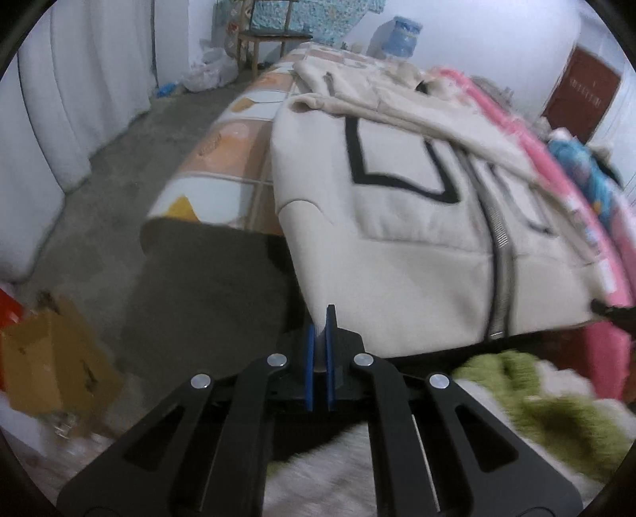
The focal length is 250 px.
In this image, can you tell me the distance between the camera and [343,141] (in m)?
0.22

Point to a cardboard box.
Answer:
(56, 366)

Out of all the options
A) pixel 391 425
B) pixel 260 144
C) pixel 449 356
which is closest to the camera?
pixel 391 425

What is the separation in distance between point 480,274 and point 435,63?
7.813 feet

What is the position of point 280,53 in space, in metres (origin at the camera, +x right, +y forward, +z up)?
(-0.302, 1.390, 1.522)

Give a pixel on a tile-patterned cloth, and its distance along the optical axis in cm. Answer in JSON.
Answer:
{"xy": [223, 159], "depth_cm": 19.5}

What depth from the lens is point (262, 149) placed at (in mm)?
208

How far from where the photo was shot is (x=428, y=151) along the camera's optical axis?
9.59 inches

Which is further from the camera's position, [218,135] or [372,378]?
[218,135]

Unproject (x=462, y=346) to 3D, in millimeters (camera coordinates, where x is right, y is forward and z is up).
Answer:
(99, 139, -65)

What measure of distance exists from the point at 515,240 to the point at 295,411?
24.0cm

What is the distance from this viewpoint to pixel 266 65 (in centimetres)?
159.0

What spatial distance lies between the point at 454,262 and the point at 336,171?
0.12 meters

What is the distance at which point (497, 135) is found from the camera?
0.34m

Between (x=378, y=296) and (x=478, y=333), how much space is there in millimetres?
87

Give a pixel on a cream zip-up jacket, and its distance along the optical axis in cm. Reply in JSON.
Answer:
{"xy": [417, 254], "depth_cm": 16.5}

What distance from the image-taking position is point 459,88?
0.58 m

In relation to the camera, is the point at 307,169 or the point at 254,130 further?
the point at 254,130

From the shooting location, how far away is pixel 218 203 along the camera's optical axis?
17.2 centimetres

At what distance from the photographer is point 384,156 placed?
21.9 centimetres
